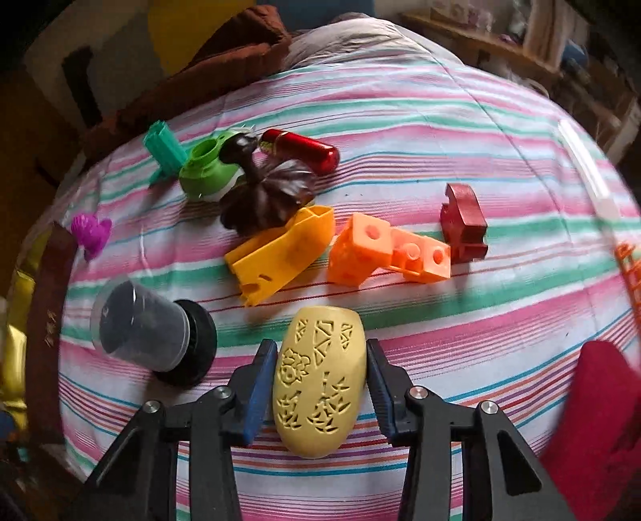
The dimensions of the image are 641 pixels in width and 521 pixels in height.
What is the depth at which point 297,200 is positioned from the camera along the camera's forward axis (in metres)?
0.123

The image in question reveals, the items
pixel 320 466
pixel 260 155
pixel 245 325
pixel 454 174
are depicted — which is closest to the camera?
pixel 320 466

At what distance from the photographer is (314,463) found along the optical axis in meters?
0.102

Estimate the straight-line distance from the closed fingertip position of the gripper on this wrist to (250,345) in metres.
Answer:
0.040

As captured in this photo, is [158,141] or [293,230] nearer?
[293,230]

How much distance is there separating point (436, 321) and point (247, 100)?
323 mm

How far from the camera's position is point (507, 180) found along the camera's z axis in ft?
0.497

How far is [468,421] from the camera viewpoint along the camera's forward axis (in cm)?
6.2

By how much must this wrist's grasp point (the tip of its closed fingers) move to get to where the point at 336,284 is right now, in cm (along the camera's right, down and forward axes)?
(0.9, -3.4, 1.1)

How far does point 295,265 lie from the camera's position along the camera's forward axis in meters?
0.133

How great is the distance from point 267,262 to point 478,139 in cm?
22.6

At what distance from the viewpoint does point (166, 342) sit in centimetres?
10.2

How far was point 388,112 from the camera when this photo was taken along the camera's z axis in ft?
0.648

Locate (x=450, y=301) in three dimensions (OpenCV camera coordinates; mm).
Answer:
(75, 12, 126)

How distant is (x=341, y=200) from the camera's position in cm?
16.4

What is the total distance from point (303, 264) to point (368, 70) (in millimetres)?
312

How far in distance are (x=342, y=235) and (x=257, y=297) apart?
55mm

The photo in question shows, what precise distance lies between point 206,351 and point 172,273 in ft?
0.236

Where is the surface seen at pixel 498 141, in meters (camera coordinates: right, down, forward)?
(0.182, -0.140, 0.169)

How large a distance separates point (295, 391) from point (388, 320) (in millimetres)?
62

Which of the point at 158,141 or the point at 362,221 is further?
the point at 158,141

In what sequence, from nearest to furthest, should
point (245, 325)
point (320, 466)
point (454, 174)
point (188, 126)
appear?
point (320, 466) → point (245, 325) → point (454, 174) → point (188, 126)

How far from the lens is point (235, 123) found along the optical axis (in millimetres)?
229

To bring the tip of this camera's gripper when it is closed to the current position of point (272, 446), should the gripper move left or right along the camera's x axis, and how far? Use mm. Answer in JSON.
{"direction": "left", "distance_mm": 26}

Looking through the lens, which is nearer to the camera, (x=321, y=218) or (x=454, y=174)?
(x=321, y=218)

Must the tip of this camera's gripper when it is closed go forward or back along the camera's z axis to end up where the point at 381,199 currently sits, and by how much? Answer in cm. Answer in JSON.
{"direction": "forward", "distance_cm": 3.0}

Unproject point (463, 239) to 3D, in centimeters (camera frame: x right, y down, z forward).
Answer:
(7.8, -2.2, 11.6)
